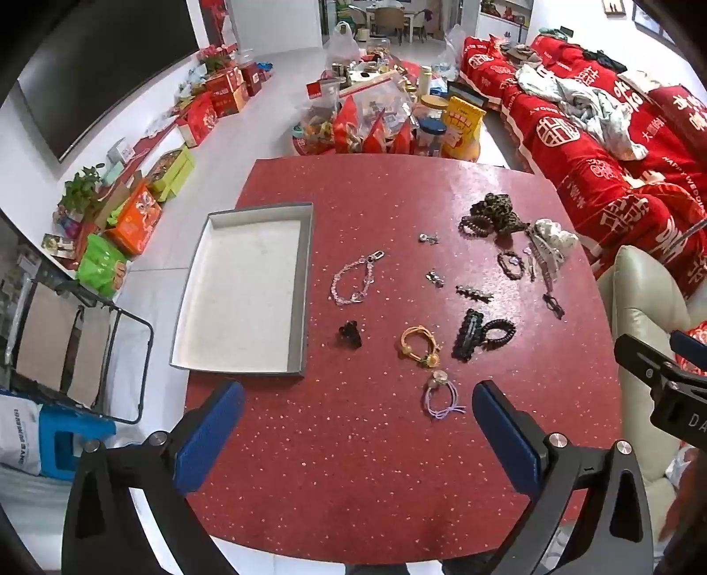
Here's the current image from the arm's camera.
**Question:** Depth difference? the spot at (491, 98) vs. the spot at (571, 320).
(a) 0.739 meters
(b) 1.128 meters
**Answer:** b

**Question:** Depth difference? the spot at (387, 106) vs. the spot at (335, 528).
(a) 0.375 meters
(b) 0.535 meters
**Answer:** b

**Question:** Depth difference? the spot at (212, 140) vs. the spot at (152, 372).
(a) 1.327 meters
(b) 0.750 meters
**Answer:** b

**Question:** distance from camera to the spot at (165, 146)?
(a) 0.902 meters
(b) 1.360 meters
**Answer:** b

